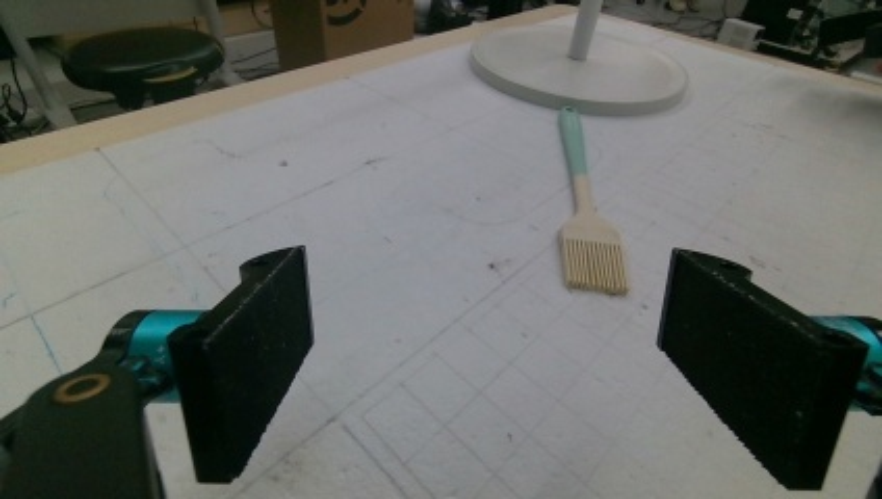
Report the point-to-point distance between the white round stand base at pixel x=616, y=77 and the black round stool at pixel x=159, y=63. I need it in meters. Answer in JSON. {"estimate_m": 0.911}
